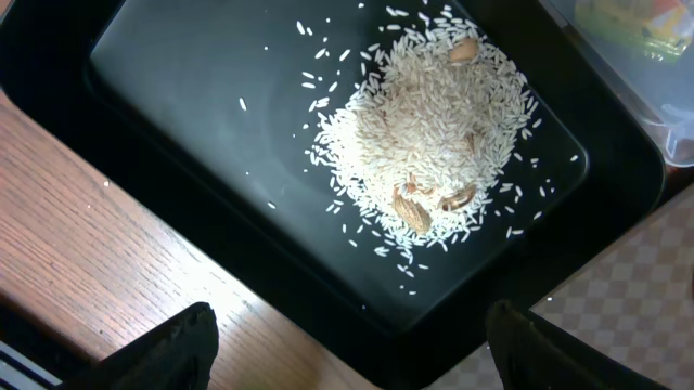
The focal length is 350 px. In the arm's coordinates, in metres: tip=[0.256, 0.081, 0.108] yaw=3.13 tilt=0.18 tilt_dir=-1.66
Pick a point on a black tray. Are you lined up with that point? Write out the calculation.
Black tray: pixel (177, 147)
Where the gripper would land: (345, 199)
Gap right in the image ≈ -0.096 m
Gap up in the image ≈ 0.029 m
Image right, in the arm's axes = (cos(yaw), sin(yaw)) = (cos(3.13), sin(3.13)) = (-1.000, 0.012)
Image up, in the arm's axes = (-sin(yaw), cos(yaw)) = (-0.012, -1.000)
Move = gap right * image right + gap up * image up = -0.096 * (-1.000, 0.012) + 0.029 * (-0.012, -1.000) = (0.096, -0.030) m
Goal = tip + move = (0.256, 0.081) + (0.096, -0.030) = (0.352, 0.051) m
Length of the move = sqrt(0.096^2 + (-0.030)^2) = 0.101 m
Lined up (within 0.02 m)? 0.101 >= 0.02, so no
